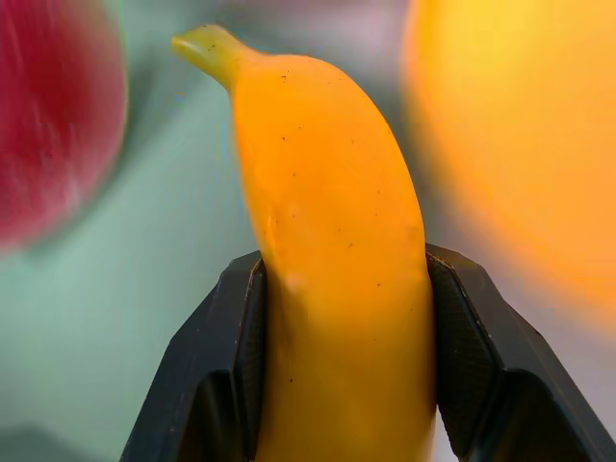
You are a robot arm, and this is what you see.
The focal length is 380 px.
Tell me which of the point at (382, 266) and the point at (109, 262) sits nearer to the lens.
the point at (382, 266)
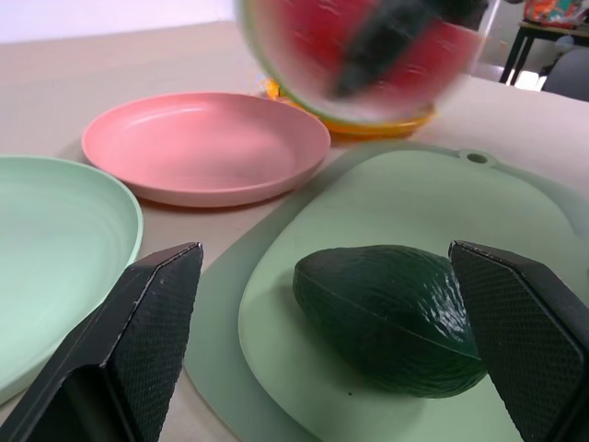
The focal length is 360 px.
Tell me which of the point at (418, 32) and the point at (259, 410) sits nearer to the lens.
the point at (259, 410)
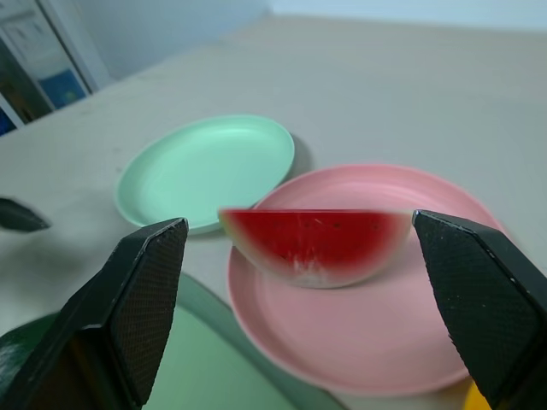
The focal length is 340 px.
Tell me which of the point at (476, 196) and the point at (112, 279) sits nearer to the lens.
the point at (112, 279)
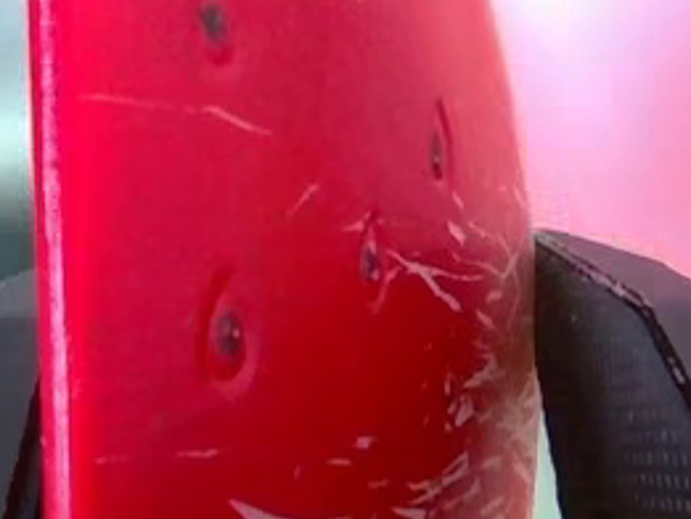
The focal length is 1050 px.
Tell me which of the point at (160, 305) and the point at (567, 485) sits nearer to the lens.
the point at (160, 305)
